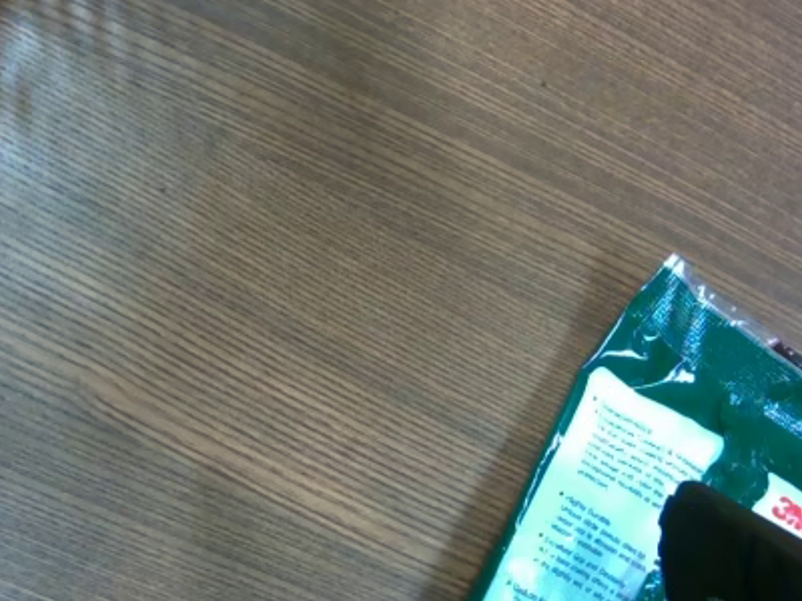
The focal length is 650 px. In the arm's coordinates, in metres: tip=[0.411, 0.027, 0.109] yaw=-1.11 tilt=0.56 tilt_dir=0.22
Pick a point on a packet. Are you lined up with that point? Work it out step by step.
Packet: at (702, 403)
Spot straight below the gripper: (266, 426)
Gap right in the image ≈ 0.152 m
Gap up in the image ≈ 0.008 m
Image right, in the arm's axes = (cos(yaw), sin(yaw)) = (cos(-1.11), sin(-1.11)) = (0.445, -0.896)
Image up, in the arm's axes = (-sin(yaw), cos(yaw)) = (0.896, 0.445)
Move = gap right × image right + gap up × image up = 0.152 × (0.445, -0.896) + 0.008 × (0.896, 0.445) = (0.075, -0.133) m
Target = tip + move = (0.411, 0.027) + (0.075, -0.133) = (0.486, -0.106) m
Length of the move = √(0.075² + (-0.133)²) = 0.153 m
Lined up (within 0.02 m)? 0.153 ≥ 0.02, so no
